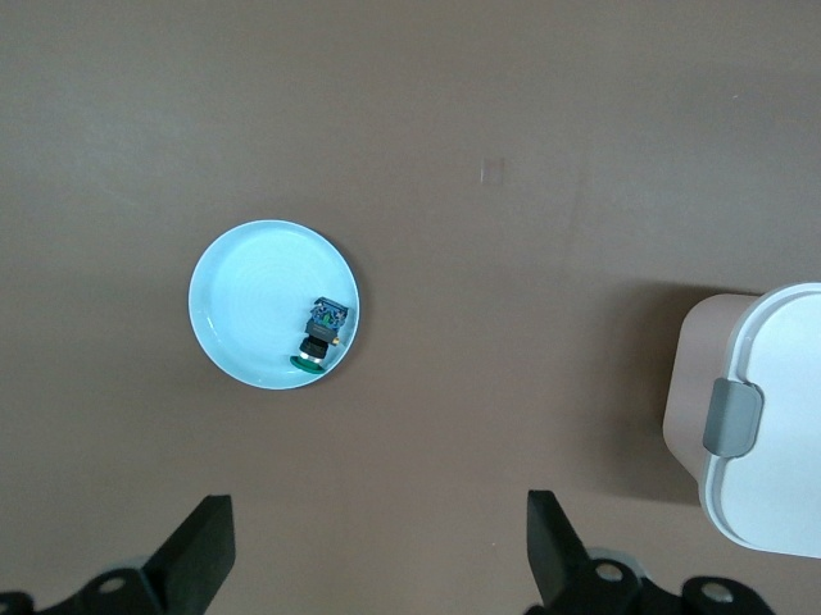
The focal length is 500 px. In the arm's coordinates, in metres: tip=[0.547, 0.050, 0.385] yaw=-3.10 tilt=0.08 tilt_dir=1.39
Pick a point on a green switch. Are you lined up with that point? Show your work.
Green switch: pixel (322, 336)
Going straight down, the gripper lands at: (411, 313)
Gap right in the picture ≈ -0.093 m
Gap up in the picture ≈ -0.019 m
Picture right, in the arm's axes = (cos(yaw), sin(yaw)) = (cos(-3.10), sin(-3.10)) = (-0.999, -0.042)
Picture up, in the arm's axes = (-sin(yaw), cos(yaw)) = (0.042, -0.999)
Move = gap right × picture right + gap up × picture up = -0.093 × (-0.999, -0.042) + (-0.019) × (0.042, -0.999) = (0.092, 0.023) m
New position = tip + move = (0.547, 0.050) + (0.092, 0.023) = (0.639, 0.073) m
Length of the move = √(0.092² + 0.023²) = 0.095 m
Lined up (within 0.02 m)? 0.095 ≥ 0.02, so no
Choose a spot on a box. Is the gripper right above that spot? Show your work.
Box: pixel (770, 424)
Going straight down, the gripper lands at: (411, 313)
Gap right in the picture ≈ 0.300 m
Gap up in the picture ≈ -0.075 m
Picture right, in the arm's axes = (cos(yaw), sin(yaw)) = (cos(-3.10), sin(-3.10)) = (-0.999, -0.042)
Picture up, in the arm's axes = (-sin(yaw), cos(yaw)) = (0.042, -0.999)
Move = gap right × picture right + gap up × picture up = 0.300 × (-0.999, -0.042) + (-0.075) × (0.042, -0.999) = (-0.303, 0.062) m
New position = tip + move = (0.547, 0.050) + (-0.303, 0.062) = (0.244, 0.112) m
Length of the move = √((-0.303)² + 0.062²) = 0.309 m
Lined up (within 0.02 m)? 0.309 ≥ 0.02, so no
